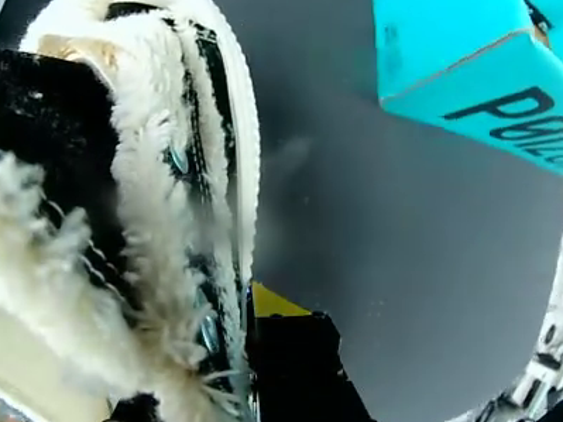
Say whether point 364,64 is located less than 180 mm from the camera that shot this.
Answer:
No
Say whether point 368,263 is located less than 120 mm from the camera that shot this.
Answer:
No
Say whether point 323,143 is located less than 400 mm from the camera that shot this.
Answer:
Yes
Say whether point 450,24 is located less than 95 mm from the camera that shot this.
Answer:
No
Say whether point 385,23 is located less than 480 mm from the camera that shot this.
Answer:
Yes
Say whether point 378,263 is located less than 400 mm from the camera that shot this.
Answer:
Yes
